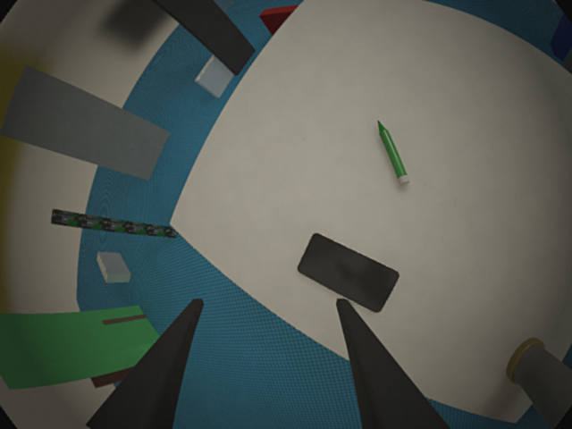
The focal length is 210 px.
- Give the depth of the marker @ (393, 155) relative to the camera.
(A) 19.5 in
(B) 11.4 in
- B
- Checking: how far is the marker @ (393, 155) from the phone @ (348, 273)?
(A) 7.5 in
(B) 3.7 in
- A
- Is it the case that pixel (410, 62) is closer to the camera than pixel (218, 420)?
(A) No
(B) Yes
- B
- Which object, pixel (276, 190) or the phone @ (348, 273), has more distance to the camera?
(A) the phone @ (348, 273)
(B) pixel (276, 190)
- B
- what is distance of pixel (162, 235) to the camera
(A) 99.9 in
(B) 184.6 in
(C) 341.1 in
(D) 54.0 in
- D
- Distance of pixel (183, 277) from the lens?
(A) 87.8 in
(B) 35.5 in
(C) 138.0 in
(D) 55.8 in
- D
